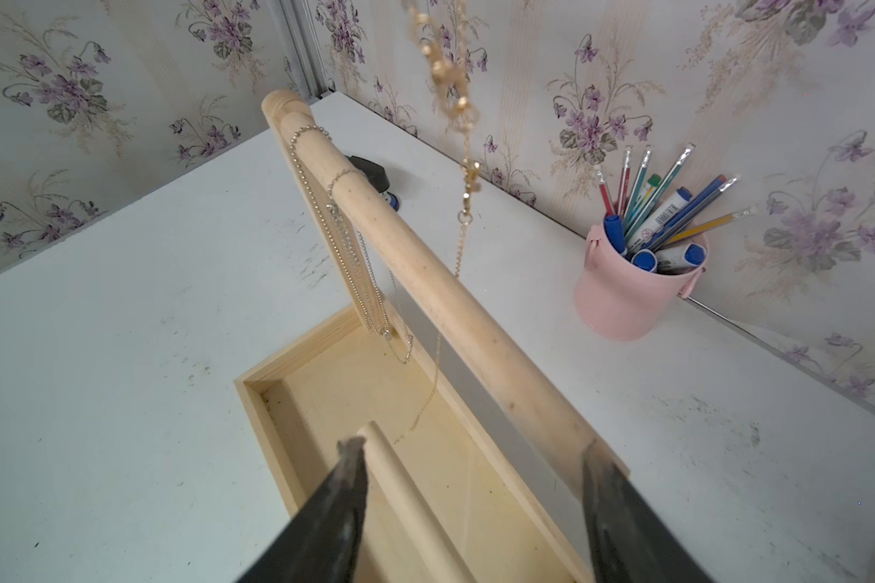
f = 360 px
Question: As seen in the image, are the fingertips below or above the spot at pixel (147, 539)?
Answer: above

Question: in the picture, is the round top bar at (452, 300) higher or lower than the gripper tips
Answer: higher

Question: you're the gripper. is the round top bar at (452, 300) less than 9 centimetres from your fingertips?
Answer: yes

